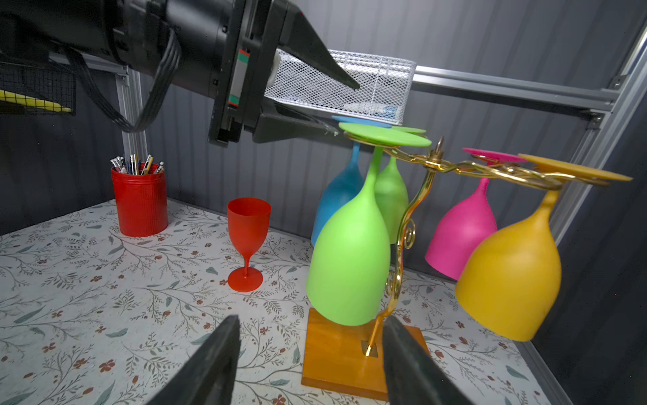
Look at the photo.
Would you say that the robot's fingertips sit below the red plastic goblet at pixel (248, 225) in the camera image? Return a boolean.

True.

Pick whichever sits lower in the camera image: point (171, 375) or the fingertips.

Point (171, 375).

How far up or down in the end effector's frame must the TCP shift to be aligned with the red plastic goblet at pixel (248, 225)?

14.1 cm down.

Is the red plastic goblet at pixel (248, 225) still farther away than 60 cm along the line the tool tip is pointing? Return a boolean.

False

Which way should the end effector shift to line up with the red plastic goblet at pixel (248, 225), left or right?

Left.

